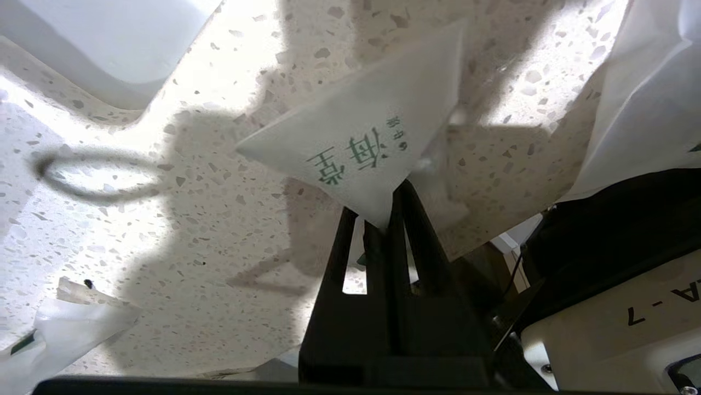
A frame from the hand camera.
sensor-to-surface at (132, 177) distance: 13.3 cm.
nearer of the speckled counter located at (181, 230) and the surface at (542, 37): The surface at (542, 37).
distance from the speckled counter located at (181, 230) to the surface at (299, 244): 5.0 cm.
the surface at (299, 244) depth estimate: 15.3 cm.
